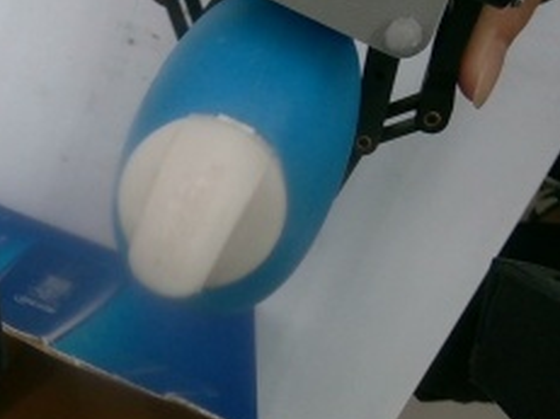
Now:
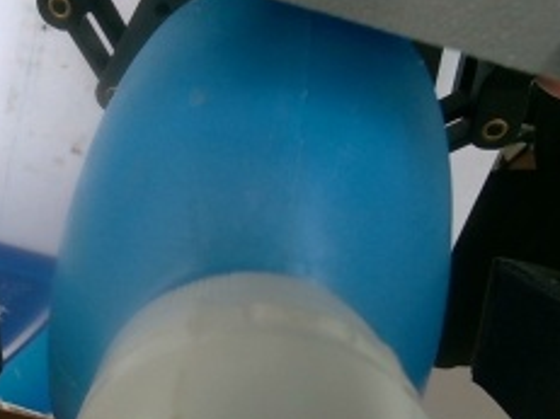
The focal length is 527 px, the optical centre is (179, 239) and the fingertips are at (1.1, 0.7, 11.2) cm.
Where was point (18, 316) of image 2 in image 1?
[82, 292]
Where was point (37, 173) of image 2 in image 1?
[104, 169]
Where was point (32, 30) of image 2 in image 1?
[121, 43]
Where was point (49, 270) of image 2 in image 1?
[109, 258]
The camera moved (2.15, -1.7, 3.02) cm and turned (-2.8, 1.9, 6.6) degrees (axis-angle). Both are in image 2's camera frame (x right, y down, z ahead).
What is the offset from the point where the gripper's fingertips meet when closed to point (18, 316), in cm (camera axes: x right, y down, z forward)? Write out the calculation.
Match in image 1: (82, 292)
Lens distortion: small
With the camera's turn undone = (82, 292) rotated by (2.8, -1.9, -6.6) degrees = (70, 278)
Shift in x = 70 - 18 = 52 px
Pixels from centre = 70 - 179 = -109 px
Depth = (focal length × move right - pixels from centre × move ahead) / shift = (527 × 2.15 - (-109) × 3.02) / 52 = (1133.05 - (-329.18)) / 52 = 1462.23 / 52 = 28.1 cm
Right of the camera = (x - centre x) × depth / focal length = (18 - 179) × 28.1 / 527 = -8.6 cm
Down from the camera = (y - centre y) × depth / focal length = (316 - 239) × 28.1 / 527 = 4.1 cm
Offset = (right, down, depth) - fingertips = (-8.6, 4.1, 28.1) - (1.1, 0.7, 11.2) = (-9.7, 3.4, 16.9) cm
Is that point where the fingertips would close? no
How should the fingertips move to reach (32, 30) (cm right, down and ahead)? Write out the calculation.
Match in image 1: (121, 43)
Lens distortion: small
With the camera's turn undone = (121, 43) rotated by (2.8, -1.9, -6.6) degrees = (78, 21)
Shift in x = 78 - 32 = 46 px
Pixels from centre = 78 - 179 = -101 px
Depth = (focal length × move right - pixels from centre × move ahead) / shift = (527 × 2.15 - (-101) × 3.02) / 46 = (1133.05 - (-305.02)) / 46 = 1438.07 / 46 = 31.3 cm
Right of the camera ≈ -8.8 cm
Down from the camera ≈ -12.6 cm
Offset = (right, down, depth) - fingertips = (-8.8, -12.6, 31.3) - (1.1, 0.7, 11.2) = (-9.9, -13.3, 20.1) cm
Is that point where the fingertips would close? no
